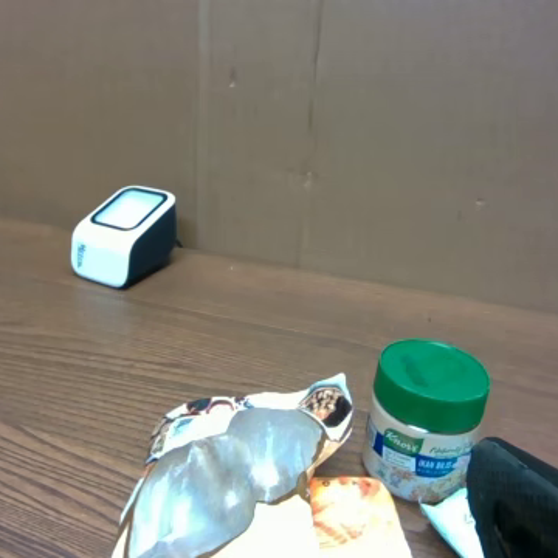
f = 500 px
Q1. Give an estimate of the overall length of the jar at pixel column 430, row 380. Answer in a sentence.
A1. The length of the jar at pixel column 430, row 380 is about 0.099 metres.

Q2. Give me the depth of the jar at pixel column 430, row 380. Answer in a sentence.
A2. The estimated depth of the jar at pixel column 430, row 380 from the camera is 0.297 metres.

